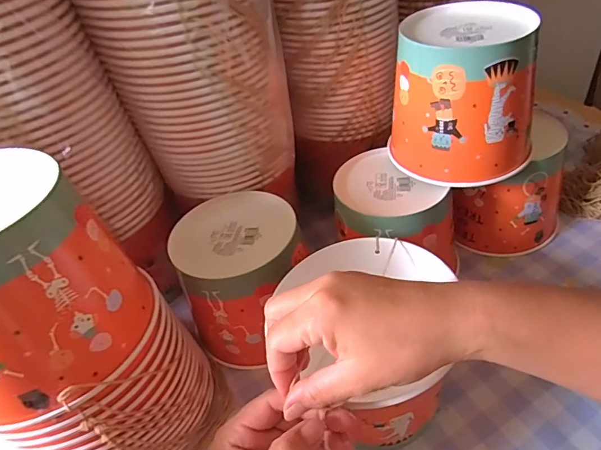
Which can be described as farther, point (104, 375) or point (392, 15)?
point (392, 15)

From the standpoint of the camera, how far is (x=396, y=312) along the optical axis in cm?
21.7

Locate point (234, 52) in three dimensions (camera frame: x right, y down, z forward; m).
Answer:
(-0.057, -0.158, 0.405)

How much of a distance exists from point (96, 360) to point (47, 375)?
29mm

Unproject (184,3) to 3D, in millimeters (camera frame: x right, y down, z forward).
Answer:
(-94, -185, 375)

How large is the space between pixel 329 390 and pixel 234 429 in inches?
2.91

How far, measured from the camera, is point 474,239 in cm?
52.6

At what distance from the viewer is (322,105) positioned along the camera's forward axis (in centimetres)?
51.6

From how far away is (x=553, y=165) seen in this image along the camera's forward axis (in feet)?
1.469

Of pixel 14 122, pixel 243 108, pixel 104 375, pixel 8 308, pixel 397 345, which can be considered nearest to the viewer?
pixel 397 345

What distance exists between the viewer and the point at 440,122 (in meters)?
0.401

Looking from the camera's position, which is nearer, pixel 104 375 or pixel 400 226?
pixel 104 375

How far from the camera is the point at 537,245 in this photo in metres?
0.514

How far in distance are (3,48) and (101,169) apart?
0.386 ft

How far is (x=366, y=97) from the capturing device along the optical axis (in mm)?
514

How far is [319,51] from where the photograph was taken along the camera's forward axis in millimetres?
475

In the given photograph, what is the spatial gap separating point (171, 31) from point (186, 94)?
0.056 m

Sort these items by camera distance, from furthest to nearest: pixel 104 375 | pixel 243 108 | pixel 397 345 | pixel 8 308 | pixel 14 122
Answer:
1. pixel 243 108
2. pixel 14 122
3. pixel 104 375
4. pixel 8 308
5. pixel 397 345

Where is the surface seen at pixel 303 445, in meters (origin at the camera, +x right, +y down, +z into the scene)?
(0.002, 0.128, 0.239)

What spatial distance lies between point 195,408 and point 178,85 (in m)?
0.313

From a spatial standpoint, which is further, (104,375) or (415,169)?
(415,169)

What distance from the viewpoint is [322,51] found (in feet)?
1.558

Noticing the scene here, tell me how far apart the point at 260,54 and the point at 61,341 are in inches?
11.95
